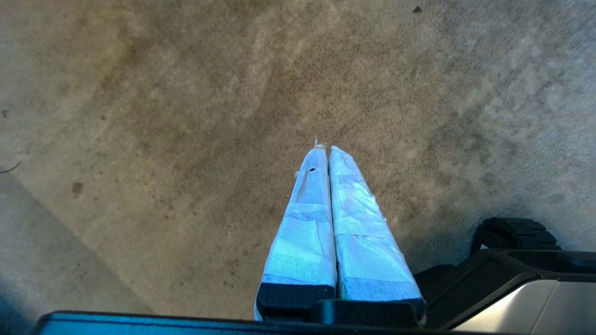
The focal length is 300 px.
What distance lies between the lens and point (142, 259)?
22.27 inches

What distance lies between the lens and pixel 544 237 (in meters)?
0.444

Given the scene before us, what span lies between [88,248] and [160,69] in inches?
14.22

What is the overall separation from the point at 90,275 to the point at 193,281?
19.9cm

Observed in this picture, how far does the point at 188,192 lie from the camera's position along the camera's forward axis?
0.545m

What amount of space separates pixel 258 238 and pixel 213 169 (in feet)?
0.498

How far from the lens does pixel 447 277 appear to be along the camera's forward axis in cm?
38.2

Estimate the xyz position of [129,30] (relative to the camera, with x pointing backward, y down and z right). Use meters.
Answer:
(-0.508, -0.243, -0.286)

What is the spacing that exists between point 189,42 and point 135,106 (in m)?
0.147

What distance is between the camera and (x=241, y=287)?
57.1 cm

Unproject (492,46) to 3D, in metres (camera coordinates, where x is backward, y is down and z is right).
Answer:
(-0.501, -0.214, 0.329)

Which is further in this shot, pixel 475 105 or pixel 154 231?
pixel 154 231

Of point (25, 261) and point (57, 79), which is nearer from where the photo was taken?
point (57, 79)

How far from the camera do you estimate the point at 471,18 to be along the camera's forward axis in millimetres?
495

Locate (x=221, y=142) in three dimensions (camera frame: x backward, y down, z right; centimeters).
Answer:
(-53.1, -5.3, -13.4)

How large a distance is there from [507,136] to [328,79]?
32.8cm

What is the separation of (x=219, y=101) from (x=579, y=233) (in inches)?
27.26

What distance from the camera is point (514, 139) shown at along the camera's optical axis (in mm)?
522

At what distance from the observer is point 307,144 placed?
0.529 meters

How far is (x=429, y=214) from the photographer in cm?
54.5

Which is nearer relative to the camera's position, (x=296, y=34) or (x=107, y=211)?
(x=296, y=34)
